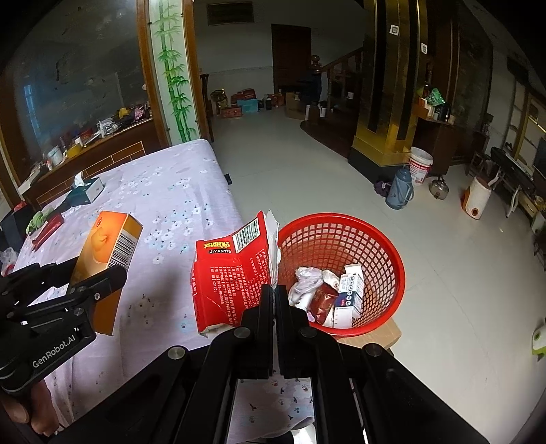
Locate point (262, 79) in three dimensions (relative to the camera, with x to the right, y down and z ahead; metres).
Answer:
(-0.142, -3.424, 3.660)

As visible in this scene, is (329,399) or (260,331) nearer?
(329,399)

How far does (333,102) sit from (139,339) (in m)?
3.519

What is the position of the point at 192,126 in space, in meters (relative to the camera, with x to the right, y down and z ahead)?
(-0.493, -0.710, 1.161)

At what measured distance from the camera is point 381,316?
223mm

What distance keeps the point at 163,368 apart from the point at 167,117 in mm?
1397

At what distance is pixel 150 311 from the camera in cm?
26.4

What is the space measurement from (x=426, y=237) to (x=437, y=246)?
0.118m

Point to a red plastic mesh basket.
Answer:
(385, 246)

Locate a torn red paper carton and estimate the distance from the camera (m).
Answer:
(231,273), 0.152 m

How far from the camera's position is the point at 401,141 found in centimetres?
153.8

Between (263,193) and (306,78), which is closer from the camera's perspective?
(263,193)

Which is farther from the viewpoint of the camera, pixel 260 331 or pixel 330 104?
pixel 330 104

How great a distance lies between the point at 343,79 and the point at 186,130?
264.2cm

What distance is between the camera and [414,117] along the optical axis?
136.2cm

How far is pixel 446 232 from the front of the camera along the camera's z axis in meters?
1.341

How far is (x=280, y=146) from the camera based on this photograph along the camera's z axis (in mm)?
2432

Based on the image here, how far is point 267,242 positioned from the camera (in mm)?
146

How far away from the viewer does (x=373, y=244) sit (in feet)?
1.062
